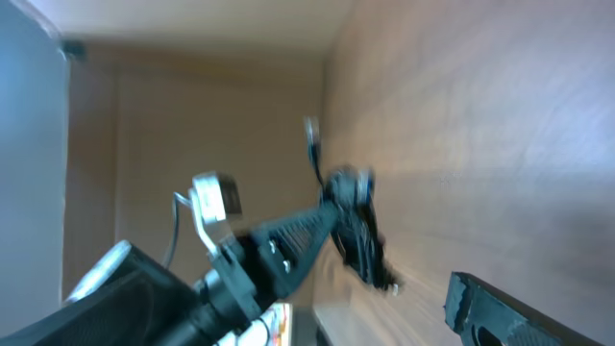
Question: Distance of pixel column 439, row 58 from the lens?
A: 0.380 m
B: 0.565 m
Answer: A

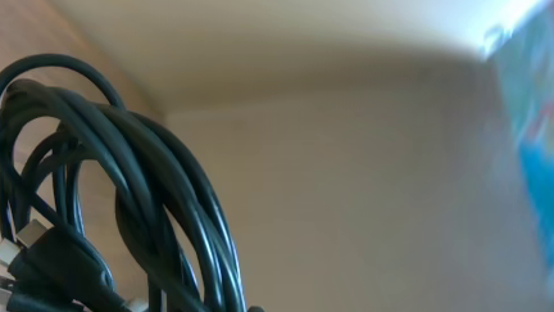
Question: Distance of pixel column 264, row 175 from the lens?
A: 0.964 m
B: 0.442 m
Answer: A

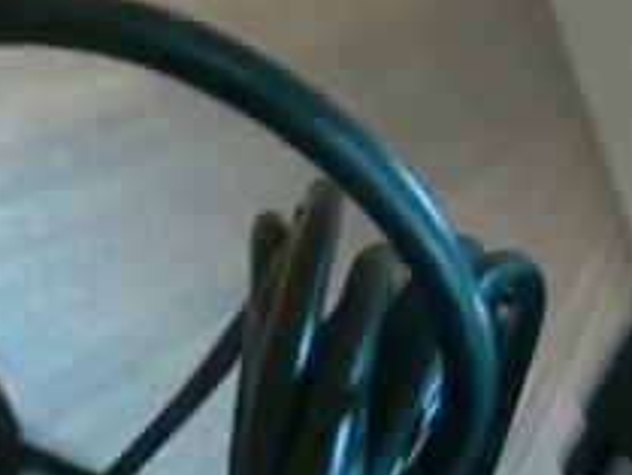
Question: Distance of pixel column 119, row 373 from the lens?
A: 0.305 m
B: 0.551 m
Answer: A

